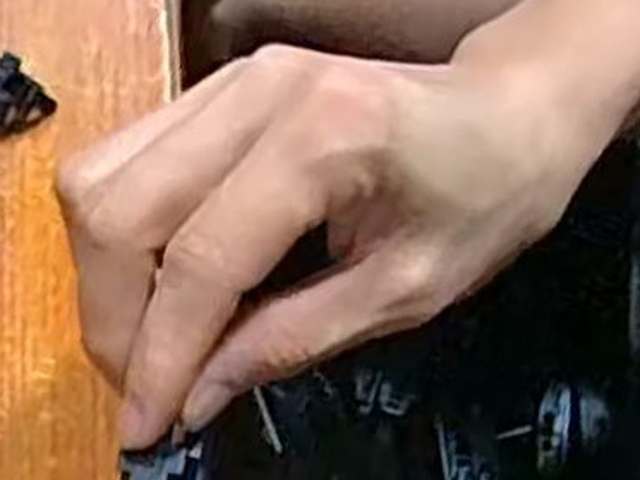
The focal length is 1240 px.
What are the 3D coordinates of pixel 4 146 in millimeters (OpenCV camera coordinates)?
(-92, -27, 364)

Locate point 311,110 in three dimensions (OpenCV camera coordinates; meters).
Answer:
(-0.002, -0.025, 0.239)

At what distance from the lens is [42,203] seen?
1.178 ft

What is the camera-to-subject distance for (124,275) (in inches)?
9.72

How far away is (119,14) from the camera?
375 millimetres

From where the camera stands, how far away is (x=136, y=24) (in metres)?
0.374

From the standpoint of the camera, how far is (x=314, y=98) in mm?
239

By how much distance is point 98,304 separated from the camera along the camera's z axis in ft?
0.820

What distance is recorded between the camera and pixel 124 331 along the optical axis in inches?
9.92

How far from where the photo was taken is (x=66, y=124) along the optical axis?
1.202 feet

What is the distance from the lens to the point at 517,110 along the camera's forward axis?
0.272 metres

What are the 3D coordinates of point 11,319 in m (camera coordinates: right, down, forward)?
(-0.088, 0.023, 0.352)
